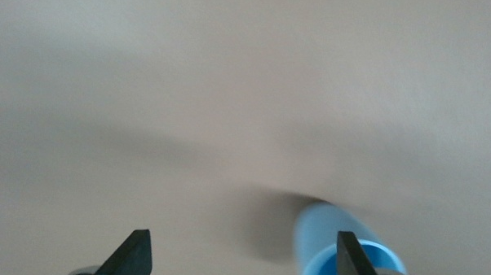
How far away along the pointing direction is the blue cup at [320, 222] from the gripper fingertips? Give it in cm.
11.8 cm
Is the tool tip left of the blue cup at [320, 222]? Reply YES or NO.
YES
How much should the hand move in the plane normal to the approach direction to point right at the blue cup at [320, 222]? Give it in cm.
6.1 cm right and 3.1 cm down
